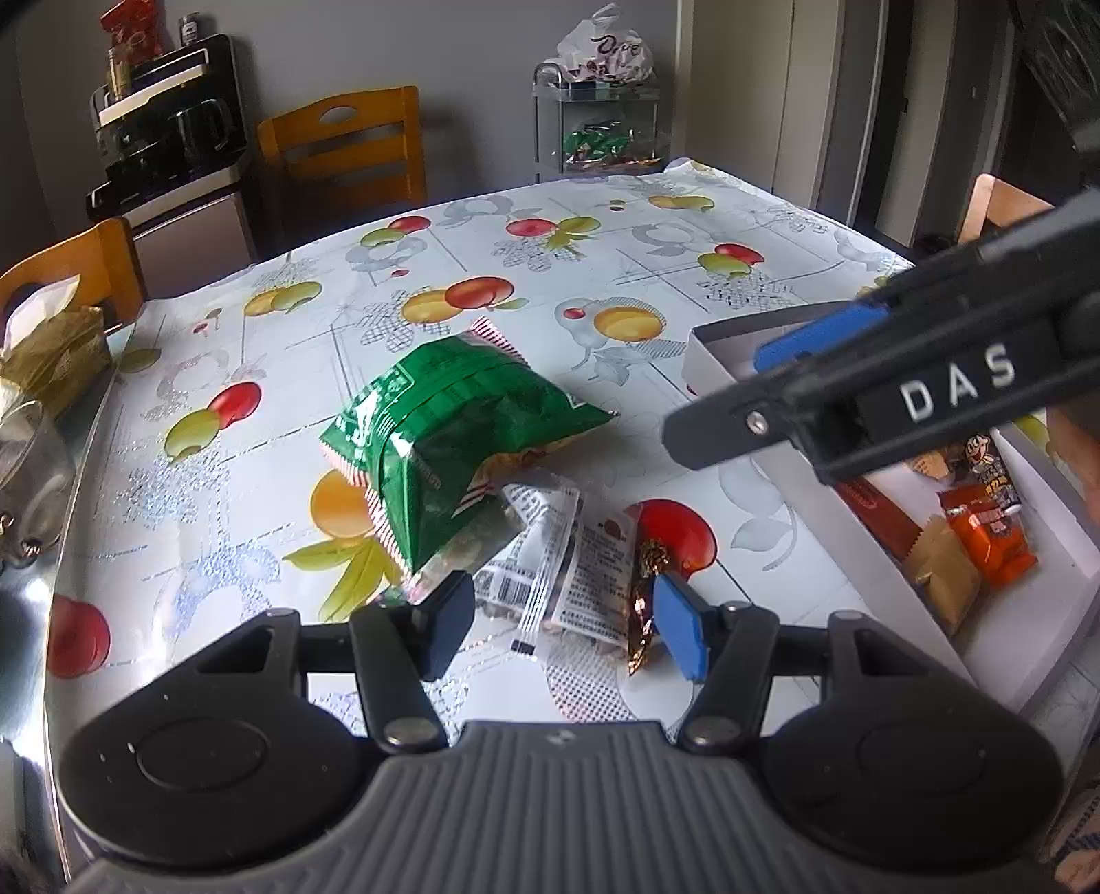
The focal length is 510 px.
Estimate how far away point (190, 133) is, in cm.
77.3
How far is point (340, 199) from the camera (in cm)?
114.1
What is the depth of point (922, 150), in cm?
216.5
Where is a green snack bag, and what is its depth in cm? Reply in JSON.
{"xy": [460, 411], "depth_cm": 22.2}
